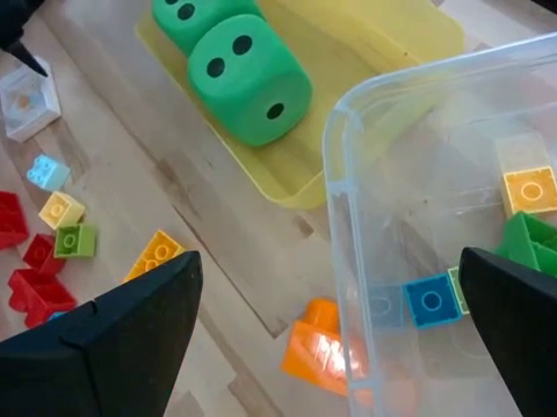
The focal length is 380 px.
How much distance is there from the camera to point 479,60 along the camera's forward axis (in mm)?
167

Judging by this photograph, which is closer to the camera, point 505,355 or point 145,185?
point 505,355

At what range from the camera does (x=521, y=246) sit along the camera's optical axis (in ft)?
0.736

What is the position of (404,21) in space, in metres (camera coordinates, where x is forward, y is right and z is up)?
(0.340, 0.117, 0.173)

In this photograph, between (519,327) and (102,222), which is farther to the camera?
(102,222)

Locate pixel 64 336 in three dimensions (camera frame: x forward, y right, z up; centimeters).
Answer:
(6.3, -3.4, -2.1)

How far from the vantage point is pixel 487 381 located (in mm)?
254

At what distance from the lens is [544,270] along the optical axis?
0.731ft

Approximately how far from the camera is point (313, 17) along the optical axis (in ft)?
1.246

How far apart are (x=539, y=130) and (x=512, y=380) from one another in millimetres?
267

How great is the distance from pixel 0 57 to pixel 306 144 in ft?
1.590

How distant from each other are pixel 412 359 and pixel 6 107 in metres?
0.538

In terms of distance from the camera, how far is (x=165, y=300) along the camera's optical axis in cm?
8.4

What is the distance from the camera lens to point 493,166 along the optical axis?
0.936ft

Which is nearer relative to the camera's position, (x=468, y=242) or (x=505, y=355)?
(x=505, y=355)

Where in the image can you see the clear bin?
(446, 129)

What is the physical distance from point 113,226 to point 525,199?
1.238 feet

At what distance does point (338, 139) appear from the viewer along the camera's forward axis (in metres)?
0.178
